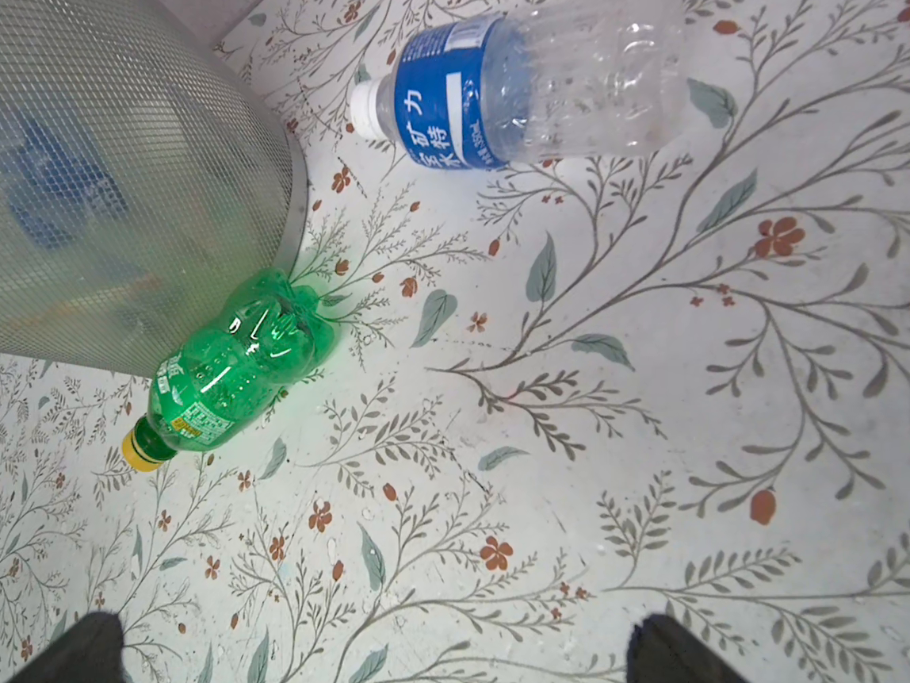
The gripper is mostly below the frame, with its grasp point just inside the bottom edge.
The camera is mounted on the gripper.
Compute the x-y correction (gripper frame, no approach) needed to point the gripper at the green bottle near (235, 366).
In the end effector's frame, pointing the fingers straight at the green bottle near (235, 366) calls for a shift of 8.2 cm left and 5.3 cm down.
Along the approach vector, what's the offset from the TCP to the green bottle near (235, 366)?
Depth-wise, along the approach, the green bottle near (235, 366) lies in front of the fingers by 19.5 cm.
